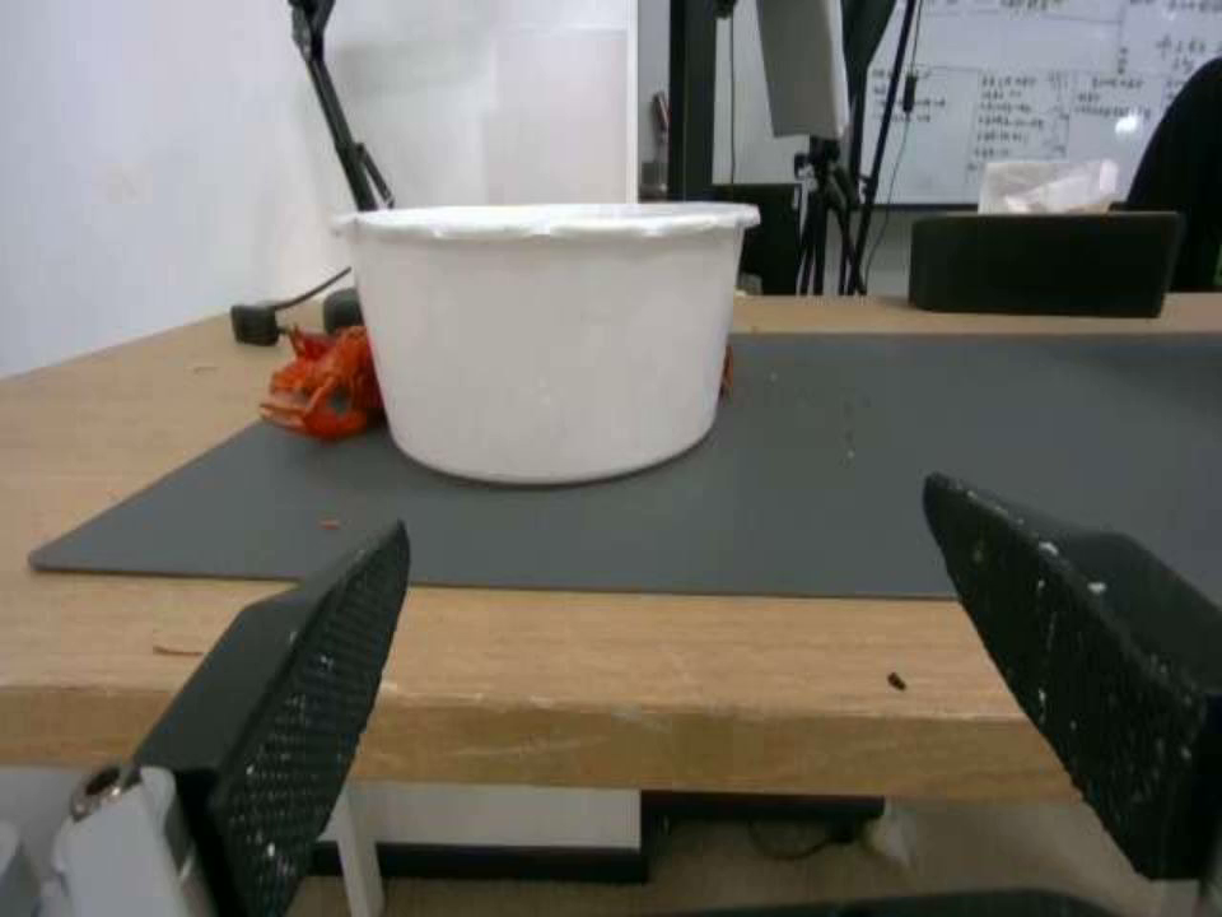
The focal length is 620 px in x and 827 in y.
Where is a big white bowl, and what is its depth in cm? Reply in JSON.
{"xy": [547, 338], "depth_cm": 26.0}
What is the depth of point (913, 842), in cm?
109.3
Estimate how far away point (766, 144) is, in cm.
257.5
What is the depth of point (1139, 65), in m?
2.262
